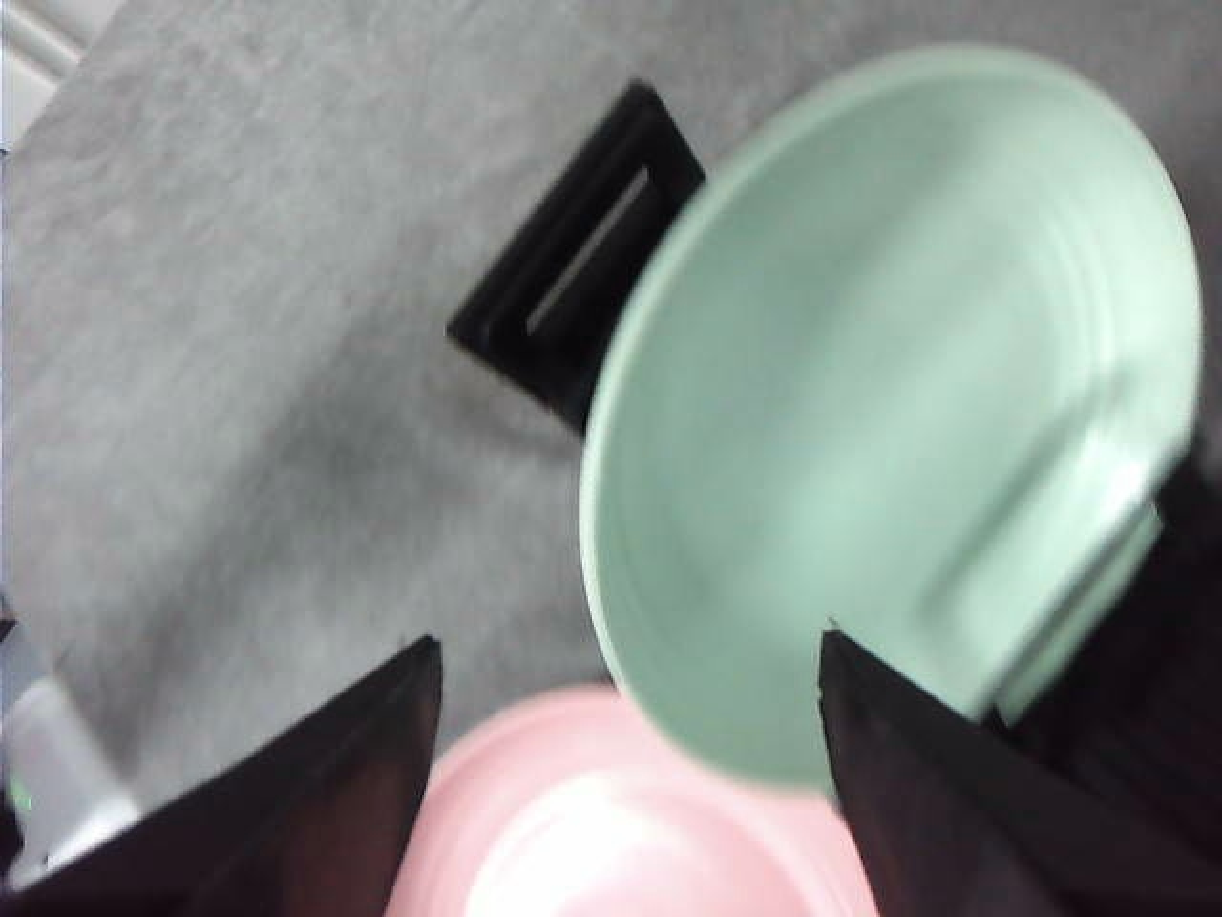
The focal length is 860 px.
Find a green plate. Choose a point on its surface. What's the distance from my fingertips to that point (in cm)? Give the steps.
Where the fingertips would meet: at (633, 662), depth: about 12.3 cm
Green plate: at (898, 383), depth: about 24.8 cm
Ahead = object depth - fingertip depth = 24.8 - 12.3 = 12.5 cm
Right of the fingertips: about 7.7 cm
Down from the fingertips: about -5.1 cm
Total distance = sqrt(ahead^2 + right^2 + down^2) = sqrt(12.5^2 + 7.7^2 + (-5.1)^2) = 15.5 cm
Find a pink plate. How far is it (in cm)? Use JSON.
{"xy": [611, 824], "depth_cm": 32.8}
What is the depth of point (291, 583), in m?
0.414
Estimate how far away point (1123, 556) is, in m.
0.264
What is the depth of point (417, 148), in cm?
45.3
